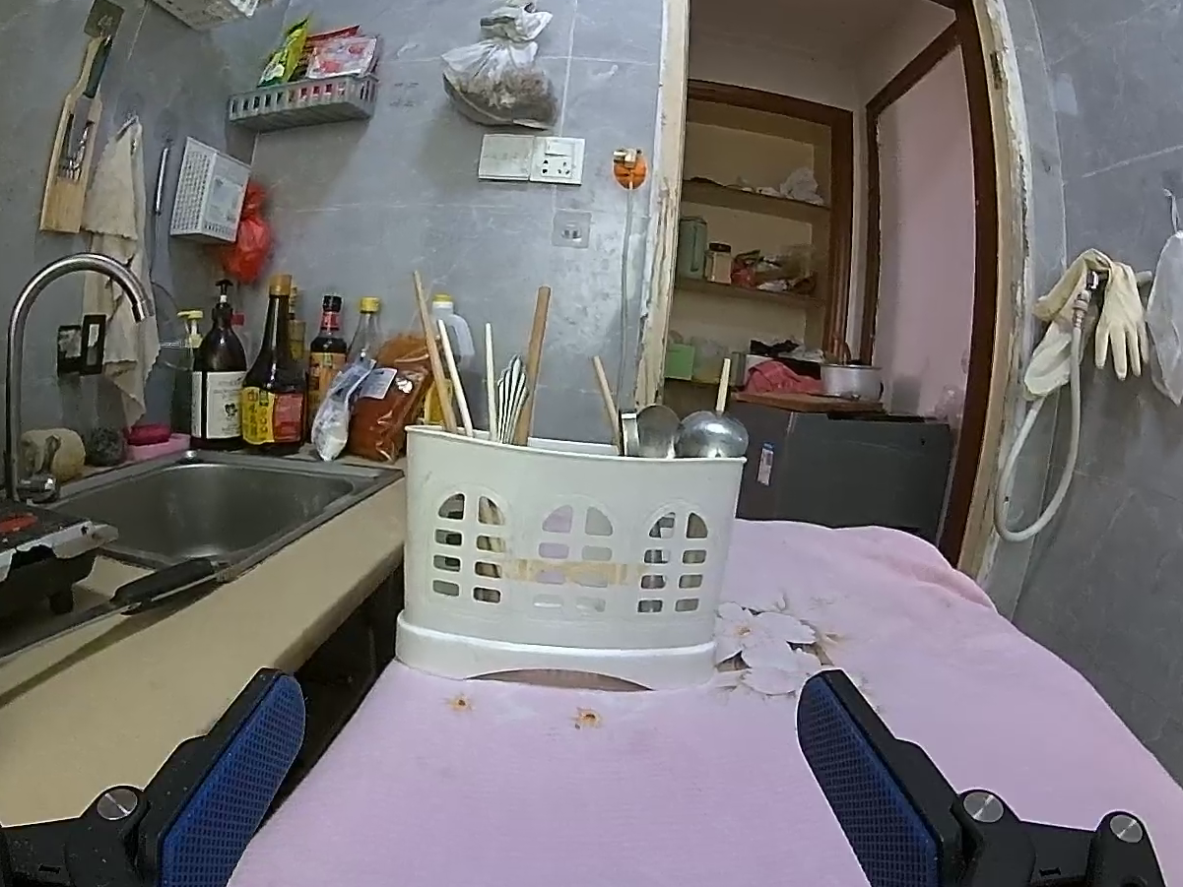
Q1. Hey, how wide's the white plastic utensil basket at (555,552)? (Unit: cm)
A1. roughly 11.7 centimeters

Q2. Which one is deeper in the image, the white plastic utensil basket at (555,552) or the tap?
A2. the tap

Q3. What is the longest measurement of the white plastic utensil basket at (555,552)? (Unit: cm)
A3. roughly 17.0 centimeters

